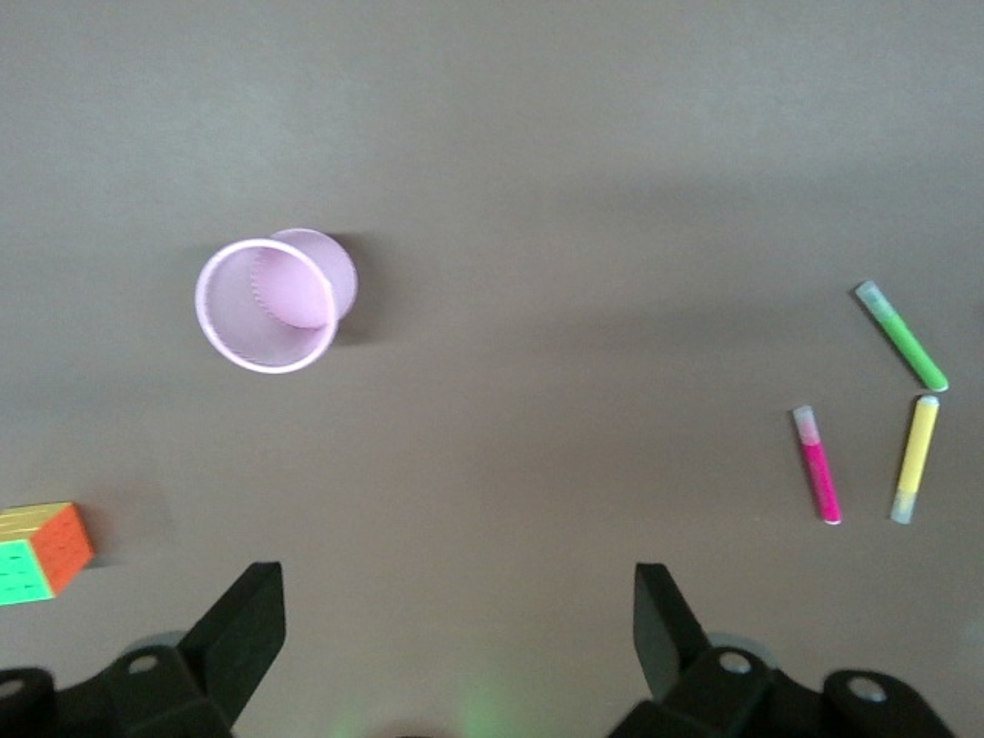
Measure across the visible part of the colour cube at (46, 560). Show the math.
Physical size ≈ 8.0 cm
Edges: (46, 505), (46, 598)
Size in the image = 598 - 505 = 93 px
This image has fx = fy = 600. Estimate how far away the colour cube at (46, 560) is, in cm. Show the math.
Distance from the camera = focal length · physical size / size in the image = 600 · 8.0 / 93 = 51.6 cm
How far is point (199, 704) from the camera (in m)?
0.088
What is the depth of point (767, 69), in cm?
44.5
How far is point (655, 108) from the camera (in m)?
0.450
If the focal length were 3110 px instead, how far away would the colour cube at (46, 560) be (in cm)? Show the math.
Distance from the camera = focal length · physical size / size in the image = 3110 · 8.0 / 93 = 267.5 cm
